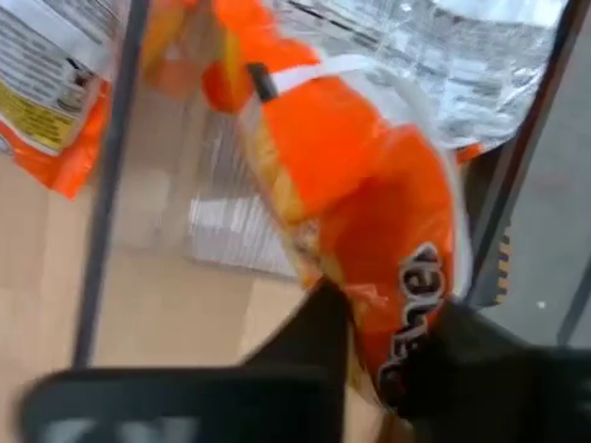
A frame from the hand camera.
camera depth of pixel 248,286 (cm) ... 20
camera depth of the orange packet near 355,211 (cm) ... 7
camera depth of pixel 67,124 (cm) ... 14
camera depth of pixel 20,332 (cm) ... 18
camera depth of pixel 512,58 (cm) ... 15
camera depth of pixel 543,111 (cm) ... 18
